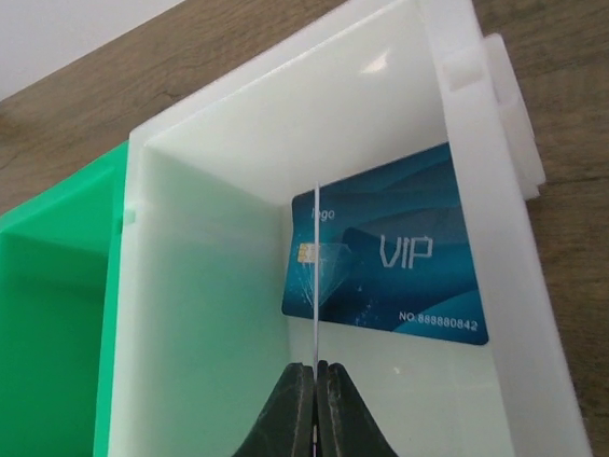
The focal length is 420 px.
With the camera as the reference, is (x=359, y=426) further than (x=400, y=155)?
No

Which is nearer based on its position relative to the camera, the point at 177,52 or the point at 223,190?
the point at 223,190

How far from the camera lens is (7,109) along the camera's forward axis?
53.1 centimetres

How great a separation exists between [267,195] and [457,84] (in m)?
0.114

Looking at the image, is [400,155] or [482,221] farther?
[400,155]

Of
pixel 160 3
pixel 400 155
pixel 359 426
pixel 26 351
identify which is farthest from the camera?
pixel 160 3

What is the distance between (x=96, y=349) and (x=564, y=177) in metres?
0.242

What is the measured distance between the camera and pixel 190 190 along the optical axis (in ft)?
0.524

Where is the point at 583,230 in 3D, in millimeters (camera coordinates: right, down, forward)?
(90, 1, 134)

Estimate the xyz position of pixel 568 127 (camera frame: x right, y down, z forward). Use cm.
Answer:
(9.1, -3.5, 14.4)

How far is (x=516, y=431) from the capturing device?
6.6 cm

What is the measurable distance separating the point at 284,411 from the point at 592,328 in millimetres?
108

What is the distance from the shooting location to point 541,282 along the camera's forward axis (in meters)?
0.070

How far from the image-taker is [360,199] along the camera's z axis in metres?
0.171

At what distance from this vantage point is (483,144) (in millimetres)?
81

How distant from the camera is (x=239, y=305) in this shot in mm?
165

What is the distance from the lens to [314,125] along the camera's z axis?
149 millimetres

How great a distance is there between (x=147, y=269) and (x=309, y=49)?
0.278 feet

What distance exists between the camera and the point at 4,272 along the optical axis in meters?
0.209

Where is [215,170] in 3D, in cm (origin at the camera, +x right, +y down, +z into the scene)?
(-3.6, -2.3, 16.8)

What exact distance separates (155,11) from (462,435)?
0.365m

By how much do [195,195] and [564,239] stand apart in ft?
0.428

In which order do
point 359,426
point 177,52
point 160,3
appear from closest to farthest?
point 359,426, point 177,52, point 160,3
